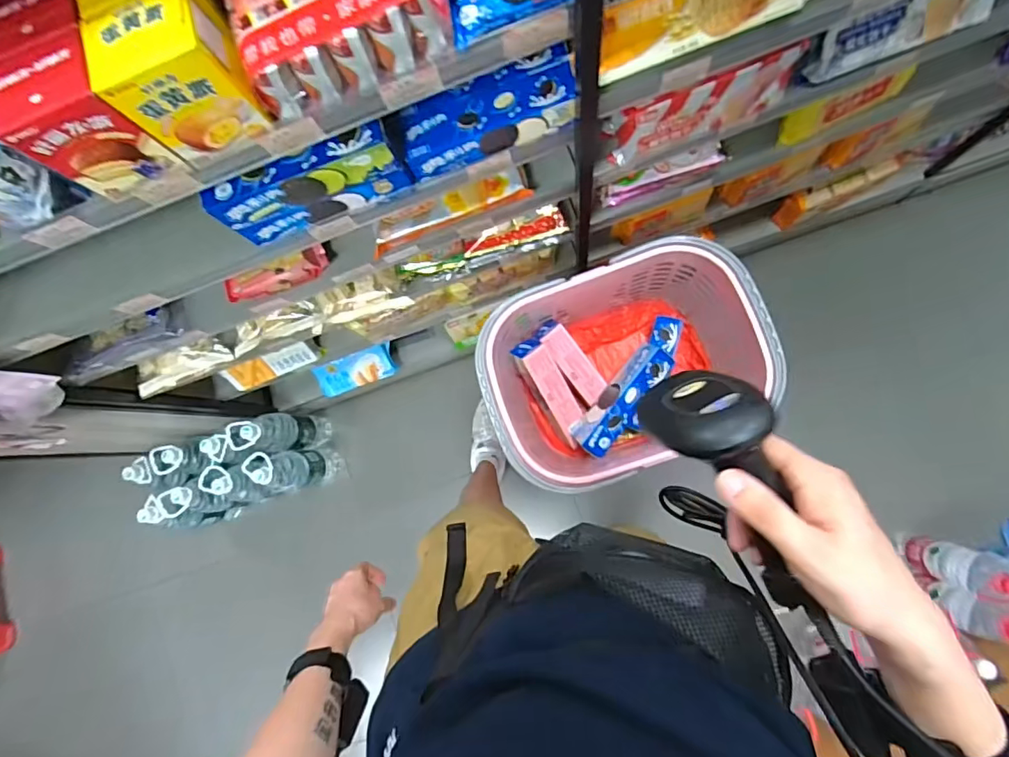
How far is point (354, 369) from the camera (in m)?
1.330
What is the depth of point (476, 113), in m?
0.581
